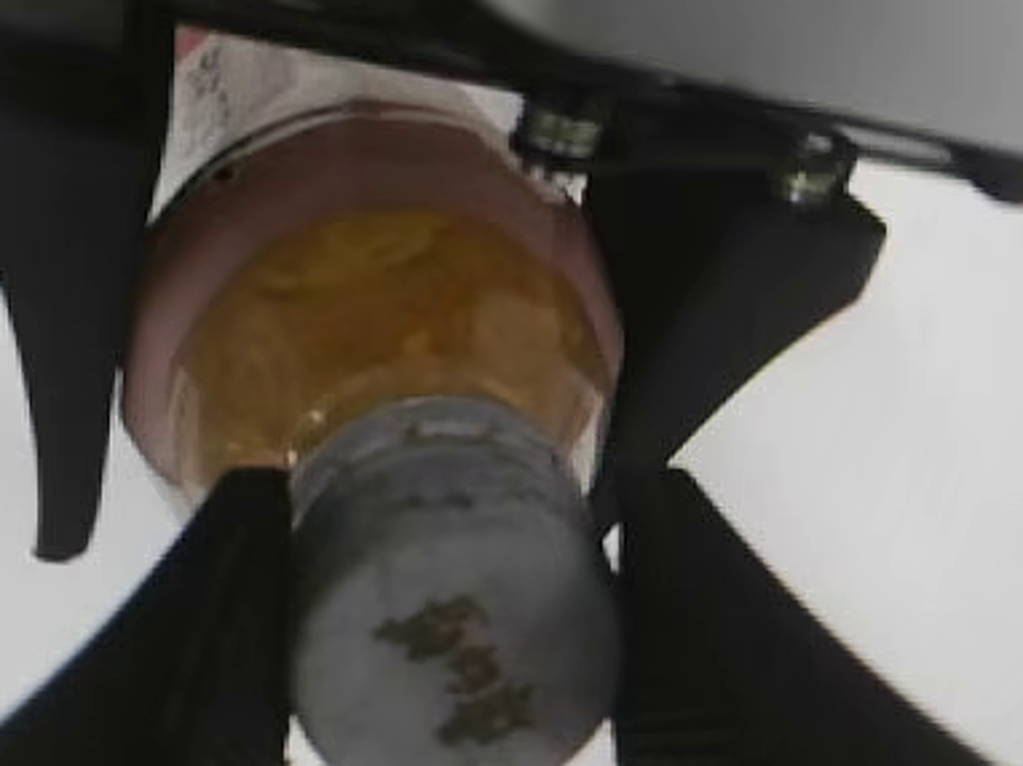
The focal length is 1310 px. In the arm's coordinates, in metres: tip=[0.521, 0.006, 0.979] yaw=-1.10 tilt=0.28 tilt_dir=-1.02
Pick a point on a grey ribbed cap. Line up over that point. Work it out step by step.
Grey ribbed cap: pixel (453, 633)
Going straight down, the gripper lands at: (459, 577)
Gap right in the image: about -0.008 m
Gap up in the image: about 0.009 m, ignoring height (the point only appears below the landing spot because of the viewpoint)
Image right, in the arm's axes = (cos(yaw), sin(yaw)) = (cos(-1.10), sin(-1.10)) = (0.454, -0.891)
Image up, in the arm's axes = (-sin(yaw), cos(yaw)) = (0.891, 0.454)
Move = gap right * image right + gap up * image up = -0.008 * (0.454, -0.891) + 0.009 * (0.891, 0.454) = (0.004, 0.011) m
Goal = tip + move = (0.521, 0.006) + (0.004, 0.011) = (0.525, 0.017) m
Length of the move = sqrt(0.004^2 + 0.011^2) = 0.012 m
Lined up already (within 0.02 m)? 0.012 < 0.02, so yes
